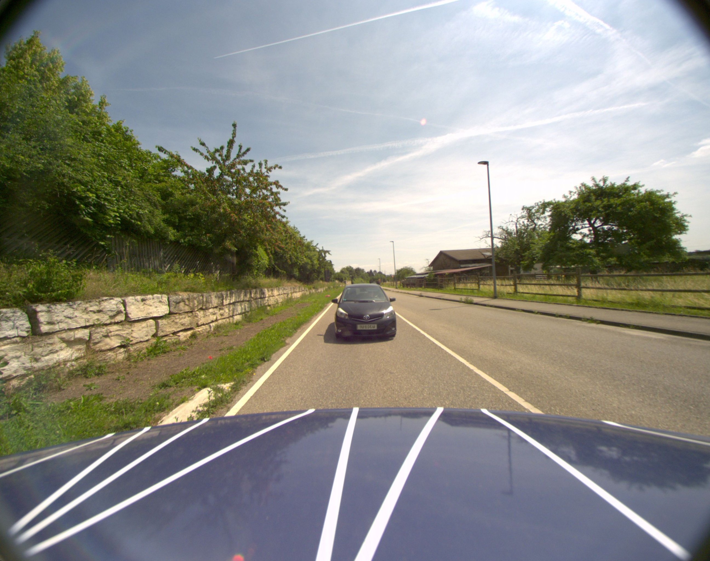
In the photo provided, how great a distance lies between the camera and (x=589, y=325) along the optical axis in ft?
25.2

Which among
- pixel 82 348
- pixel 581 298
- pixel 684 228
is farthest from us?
pixel 684 228

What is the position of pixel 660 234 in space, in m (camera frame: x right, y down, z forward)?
(19.98, -3.22, 16.41)

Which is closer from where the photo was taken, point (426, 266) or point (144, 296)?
point (144, 296)

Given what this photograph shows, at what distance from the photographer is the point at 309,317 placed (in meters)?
11.7

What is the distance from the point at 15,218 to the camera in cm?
458

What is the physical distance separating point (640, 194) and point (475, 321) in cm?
1900

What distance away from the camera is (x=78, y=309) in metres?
4.42

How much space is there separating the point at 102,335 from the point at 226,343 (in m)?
3.03

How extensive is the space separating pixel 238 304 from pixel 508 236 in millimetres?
31013

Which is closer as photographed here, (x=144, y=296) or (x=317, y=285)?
(x=144, y=296)

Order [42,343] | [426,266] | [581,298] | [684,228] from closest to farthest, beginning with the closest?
[42,343] → [581,298] → [684,228] → [426,266]

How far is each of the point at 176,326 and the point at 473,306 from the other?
1358 centimetres

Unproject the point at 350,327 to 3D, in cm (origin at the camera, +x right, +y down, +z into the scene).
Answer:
(-16, 119, 668)

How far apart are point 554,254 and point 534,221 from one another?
10.4m

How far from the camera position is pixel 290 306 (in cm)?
1755

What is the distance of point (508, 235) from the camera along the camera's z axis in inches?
1084

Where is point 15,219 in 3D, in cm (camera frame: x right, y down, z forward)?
(-658, -123, 481)

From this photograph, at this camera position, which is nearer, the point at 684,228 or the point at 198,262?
the point at 198,262

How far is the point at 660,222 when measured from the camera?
51.6 ft

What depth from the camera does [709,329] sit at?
6.09m

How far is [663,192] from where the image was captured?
1609 cm

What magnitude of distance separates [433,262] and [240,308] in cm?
5016
